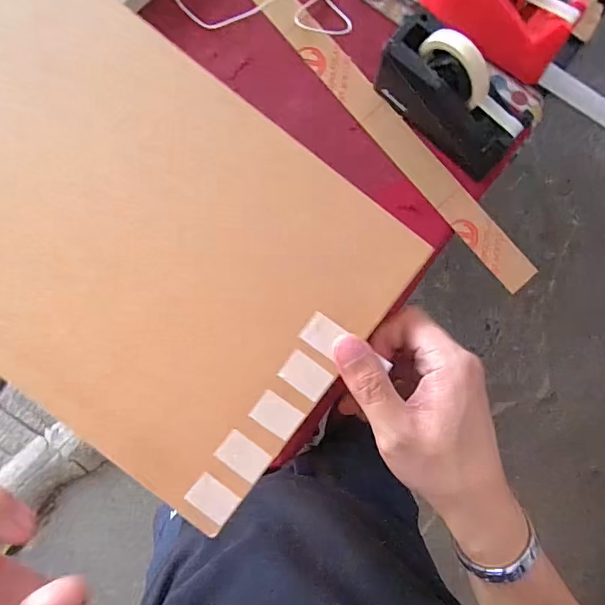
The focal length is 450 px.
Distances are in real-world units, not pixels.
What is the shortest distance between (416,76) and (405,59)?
0.078 ft

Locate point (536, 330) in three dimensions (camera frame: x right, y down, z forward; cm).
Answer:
(74.9, 9.0, 137.5)

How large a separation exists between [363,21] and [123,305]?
574 millimetres

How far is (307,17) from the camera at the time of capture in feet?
2.103

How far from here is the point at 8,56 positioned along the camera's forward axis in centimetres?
28.2

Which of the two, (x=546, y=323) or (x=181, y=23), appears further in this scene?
(x=546, y=323)

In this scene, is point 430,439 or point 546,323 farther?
point 546,323

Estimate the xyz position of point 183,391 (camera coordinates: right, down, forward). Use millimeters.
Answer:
(-68, 52, 260)

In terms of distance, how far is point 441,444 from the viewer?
0.229 m

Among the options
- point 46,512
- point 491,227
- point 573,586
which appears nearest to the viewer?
point 491,227

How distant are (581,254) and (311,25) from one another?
3.890ft

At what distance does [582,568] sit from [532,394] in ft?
2.131

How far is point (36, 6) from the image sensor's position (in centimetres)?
27.8

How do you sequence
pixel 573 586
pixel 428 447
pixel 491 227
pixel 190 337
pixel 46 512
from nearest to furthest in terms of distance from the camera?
pixel 428 447, pixel 190 337, pixel 491 227, pixel 46 512, pixel 573 586

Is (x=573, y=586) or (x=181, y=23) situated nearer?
(x=181, y=23)

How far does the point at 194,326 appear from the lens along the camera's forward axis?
264 mm

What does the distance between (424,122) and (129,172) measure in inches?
18.36

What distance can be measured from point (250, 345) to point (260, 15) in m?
0.570

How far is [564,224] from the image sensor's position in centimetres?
136.7

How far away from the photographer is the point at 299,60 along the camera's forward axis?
0.642 m

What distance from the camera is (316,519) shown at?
1.389 feet

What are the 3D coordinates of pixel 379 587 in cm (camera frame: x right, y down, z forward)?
(5.7, 20.9, 31.6)

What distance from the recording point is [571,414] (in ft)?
4.445
